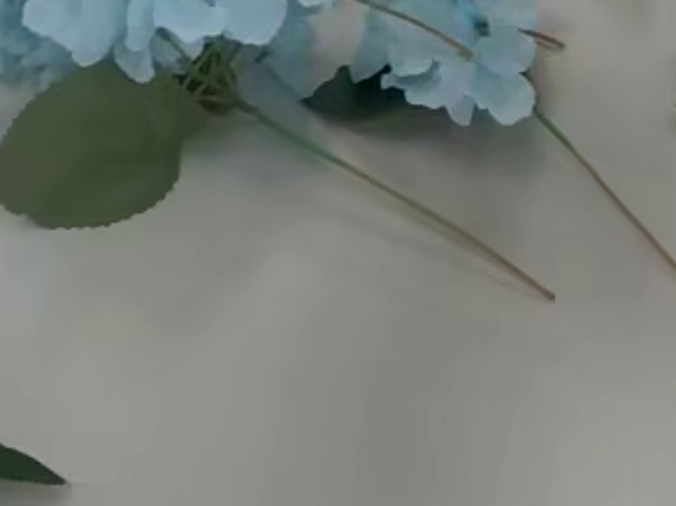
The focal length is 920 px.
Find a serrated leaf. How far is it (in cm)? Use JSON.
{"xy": [87, 147], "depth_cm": 41.4}
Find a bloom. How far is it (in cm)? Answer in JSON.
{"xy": [475, 3], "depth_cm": 48.7}
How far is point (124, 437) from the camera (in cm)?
37.3
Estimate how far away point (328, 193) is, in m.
0.48
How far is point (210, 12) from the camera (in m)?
0.40
